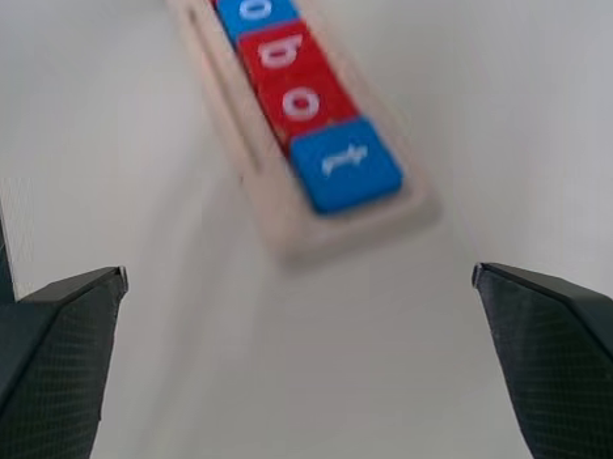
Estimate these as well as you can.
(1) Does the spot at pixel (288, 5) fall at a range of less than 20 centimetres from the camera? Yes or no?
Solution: No
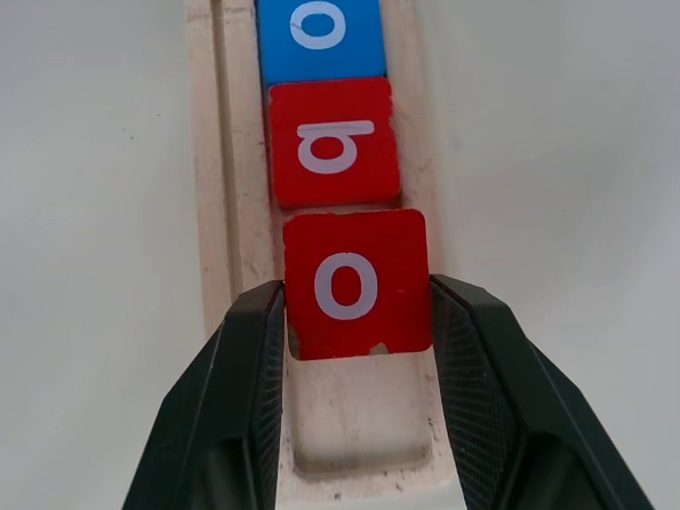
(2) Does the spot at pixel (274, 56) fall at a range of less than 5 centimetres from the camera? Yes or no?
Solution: No
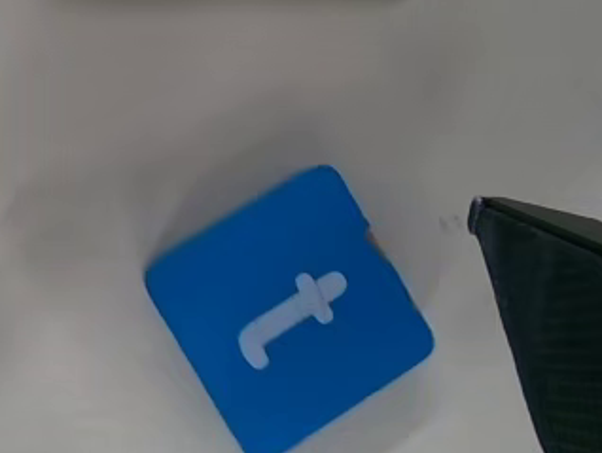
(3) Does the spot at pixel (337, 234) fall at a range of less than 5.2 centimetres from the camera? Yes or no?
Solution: No
